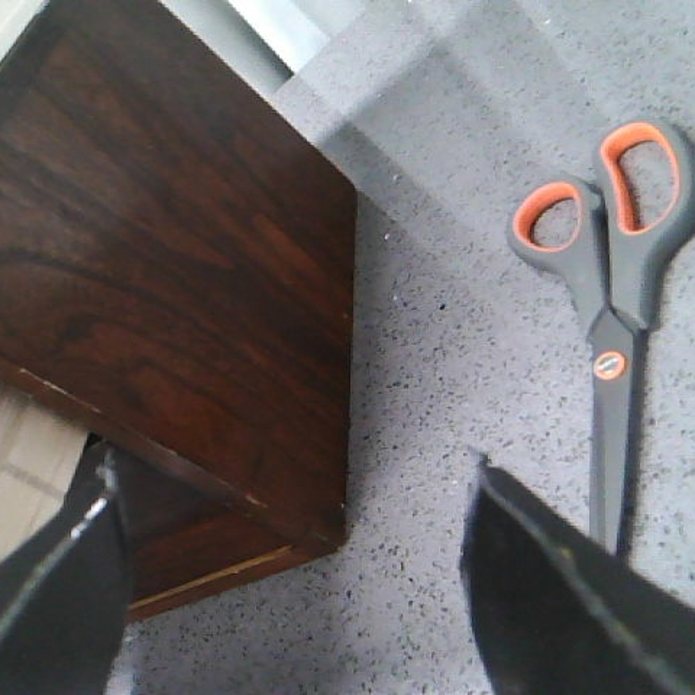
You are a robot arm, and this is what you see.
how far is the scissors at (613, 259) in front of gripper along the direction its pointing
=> 0.164m
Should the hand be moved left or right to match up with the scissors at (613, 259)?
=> right
